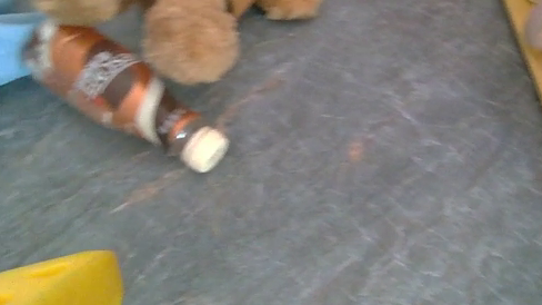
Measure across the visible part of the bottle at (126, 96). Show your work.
True size ~ 17.0 cm
Endpoints: (33, 31), (219, 161)
Size in pixels = sqrt((219 - 33)**2 + (161 - 31)**2) = 227 px
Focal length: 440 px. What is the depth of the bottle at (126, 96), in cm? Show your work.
Depth = focal length * true size / size in pixels = 440 * 17.0 / 227 = 33.0 cm
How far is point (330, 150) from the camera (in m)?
0.359
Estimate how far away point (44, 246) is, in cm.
29.4
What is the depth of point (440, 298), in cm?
29.7
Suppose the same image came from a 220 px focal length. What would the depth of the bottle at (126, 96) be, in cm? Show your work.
Depth = focal length * true size / size in pixels = 220 * 17.0 / 227 = 16.5 cm
